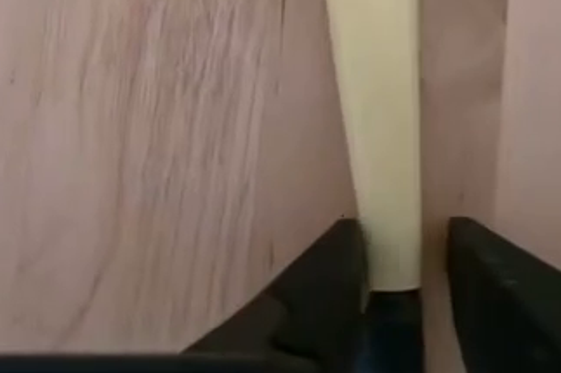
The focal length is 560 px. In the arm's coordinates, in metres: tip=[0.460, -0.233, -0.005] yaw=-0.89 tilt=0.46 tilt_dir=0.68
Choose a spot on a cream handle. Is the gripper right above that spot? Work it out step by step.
Cream handle: pixel (370, 35)
Spot straight below the gripper: (400, 239)
Offset right in the image ≈ -0.007 m
Offset up in the image ≈ 0.036 m
Image right, in the arm's axes = (cos(yaw), sin(yaw)) = (cos(-0.89), sin(-0.89)) = (0.629, -0.777)
Image up, in the arm's axes = (-sin(yaw), cos(yaw)) = (0.777, 0.629)
Move = offset right * image right + offset up * image up = -0.007 * (0.629, -0.777) + 0.036 * (0.777, 0.629) = (0.024, 0.028) m
Goal = tip + move = (0.460, -0.233) + (0.024, 0.028) = (0.484, -0.205) m
Distance to move = sqrt(0.024^2 + 0.028^2) = 0.037 m
Lined up (within 0.02 m)? 0.037 >= 0.02, so no
